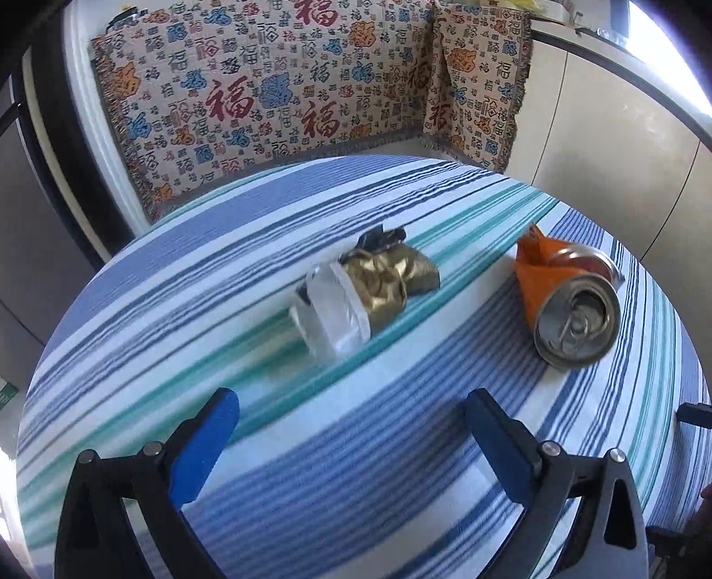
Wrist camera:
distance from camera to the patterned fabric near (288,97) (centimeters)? 56.5 cm
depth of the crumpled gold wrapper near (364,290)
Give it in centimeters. 10.6 cm
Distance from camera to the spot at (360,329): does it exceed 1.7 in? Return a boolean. True
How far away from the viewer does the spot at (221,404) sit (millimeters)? 88 mm
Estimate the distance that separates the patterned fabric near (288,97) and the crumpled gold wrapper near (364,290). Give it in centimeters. 69.7 cm
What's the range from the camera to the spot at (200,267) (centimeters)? 15.5 cm
